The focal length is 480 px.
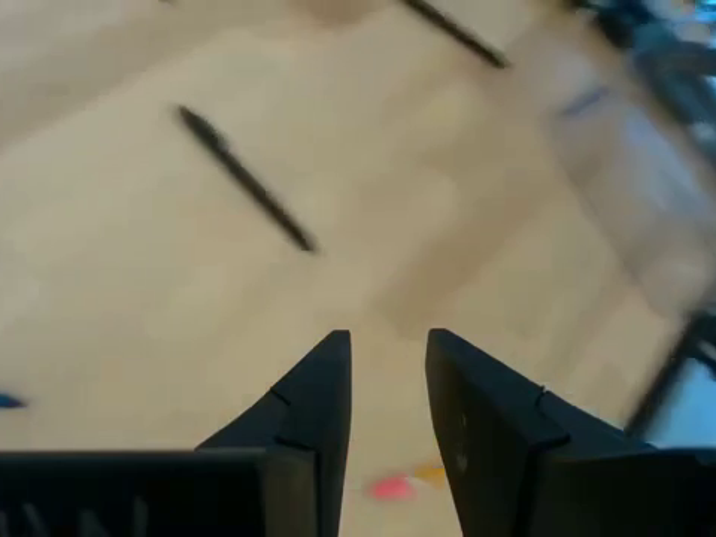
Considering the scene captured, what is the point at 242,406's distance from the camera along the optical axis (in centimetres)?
31.9

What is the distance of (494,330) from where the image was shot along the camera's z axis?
40.7 centimetres

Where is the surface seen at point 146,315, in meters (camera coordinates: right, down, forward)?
(-0.139, 0.031, 0.311)

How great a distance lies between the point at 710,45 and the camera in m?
0.510

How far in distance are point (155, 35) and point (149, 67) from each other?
0.097ft

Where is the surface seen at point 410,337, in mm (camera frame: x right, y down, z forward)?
(41, 54, 377)

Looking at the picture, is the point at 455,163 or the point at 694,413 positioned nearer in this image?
the point at 455,163

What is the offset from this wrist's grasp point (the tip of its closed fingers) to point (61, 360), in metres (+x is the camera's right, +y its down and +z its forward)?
(-0.187, 0.036, 0.177)

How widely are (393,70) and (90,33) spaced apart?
24.5cm

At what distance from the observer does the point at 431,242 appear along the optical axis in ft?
1.331

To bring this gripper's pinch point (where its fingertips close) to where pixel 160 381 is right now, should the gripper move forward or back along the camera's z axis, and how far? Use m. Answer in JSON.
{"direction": "forward", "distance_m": 0.195}

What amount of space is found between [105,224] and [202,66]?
14.6 cm

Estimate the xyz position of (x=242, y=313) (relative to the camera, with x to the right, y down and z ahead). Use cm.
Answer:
(-8.1, 3.2, 33.4)

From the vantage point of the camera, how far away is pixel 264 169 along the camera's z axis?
0.367 metres

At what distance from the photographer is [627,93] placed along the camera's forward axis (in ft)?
1.809

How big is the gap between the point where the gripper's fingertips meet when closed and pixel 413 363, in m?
0.270

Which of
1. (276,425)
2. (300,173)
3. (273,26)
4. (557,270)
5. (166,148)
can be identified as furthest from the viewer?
(557,270)

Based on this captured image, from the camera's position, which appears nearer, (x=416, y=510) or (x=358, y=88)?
(x=416, y=510)

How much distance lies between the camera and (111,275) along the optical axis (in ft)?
1.013

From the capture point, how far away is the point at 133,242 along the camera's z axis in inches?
12.55

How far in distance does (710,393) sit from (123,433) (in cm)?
52.9

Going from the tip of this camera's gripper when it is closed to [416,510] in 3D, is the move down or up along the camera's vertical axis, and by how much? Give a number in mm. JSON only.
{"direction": "down", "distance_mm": 154}

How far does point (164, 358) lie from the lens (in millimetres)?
308

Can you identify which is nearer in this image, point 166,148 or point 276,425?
point 276,425

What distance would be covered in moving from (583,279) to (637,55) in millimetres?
292

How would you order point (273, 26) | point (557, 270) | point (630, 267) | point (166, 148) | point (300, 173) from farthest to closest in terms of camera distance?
point (630, 267) > point (557, 270) > point (273, 26) > point (300, 173) > point (166, 148)
